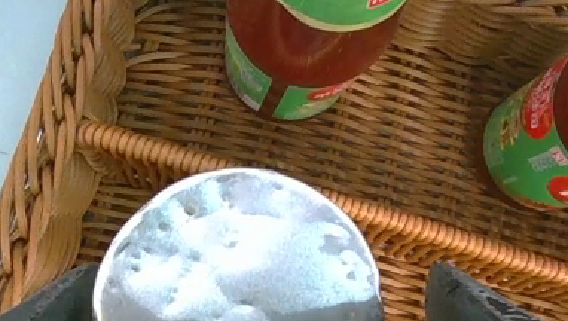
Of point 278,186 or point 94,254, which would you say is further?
point 94,254

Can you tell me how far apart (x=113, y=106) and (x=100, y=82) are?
0.024 meters

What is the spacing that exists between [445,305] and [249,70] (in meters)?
0.111

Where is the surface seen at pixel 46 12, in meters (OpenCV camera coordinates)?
(-0.107, -0.066, 0.290)

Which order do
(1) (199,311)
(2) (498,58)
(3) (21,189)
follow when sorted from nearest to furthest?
(1) (199,311)
(3) (21,189)
(2) (498,58)

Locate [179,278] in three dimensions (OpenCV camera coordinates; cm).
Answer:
(-2.0, 2.3, 12.1)

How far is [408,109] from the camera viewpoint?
0.290m

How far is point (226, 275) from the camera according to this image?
4.78 inches

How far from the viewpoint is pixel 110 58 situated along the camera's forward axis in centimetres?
25.0

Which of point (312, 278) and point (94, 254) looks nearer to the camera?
point (312, 278)

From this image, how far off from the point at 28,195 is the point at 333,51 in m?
0.119

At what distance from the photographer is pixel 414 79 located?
0.294 metres

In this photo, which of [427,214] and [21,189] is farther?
[427,214]

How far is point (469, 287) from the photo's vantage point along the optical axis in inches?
4.78

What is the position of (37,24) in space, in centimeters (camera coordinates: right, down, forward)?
(-11.1, -6.1, 28.8)

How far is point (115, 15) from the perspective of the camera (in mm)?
242

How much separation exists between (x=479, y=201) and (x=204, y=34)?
0.143 meters

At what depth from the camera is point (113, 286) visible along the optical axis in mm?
120

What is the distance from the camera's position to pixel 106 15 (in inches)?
9.05

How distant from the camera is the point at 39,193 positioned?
218mm

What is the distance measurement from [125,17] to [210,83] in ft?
0.153

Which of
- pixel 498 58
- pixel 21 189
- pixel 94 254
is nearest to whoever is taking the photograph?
pixel 21 189

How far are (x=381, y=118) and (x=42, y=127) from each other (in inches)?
5.69
